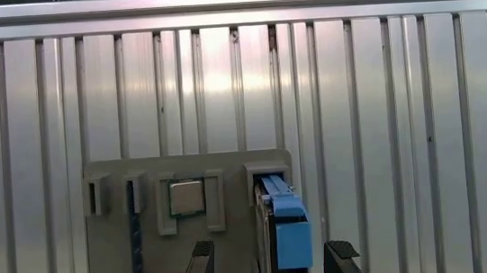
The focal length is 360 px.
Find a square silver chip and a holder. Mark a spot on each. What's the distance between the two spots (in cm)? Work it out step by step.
Square silver chip: at (184, 198), depth ≈ 34.7 cm
Holder: at (232, 171), depth ≈ 35.8 cm
Gap across the image ≈ 5.2 cm
Depth gap = 35.8 - 34.7 = 1.1 cm
Distance = sqrt(gap across the image^2 + depth gap^2) = sqrt(5.2^2 + 1.1^2) = 5.3 cm
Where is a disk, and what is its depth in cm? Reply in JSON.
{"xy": [284, 226], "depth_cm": 20.8}
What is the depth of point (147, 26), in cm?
36.9
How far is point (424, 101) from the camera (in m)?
0.38
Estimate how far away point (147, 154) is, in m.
0.37
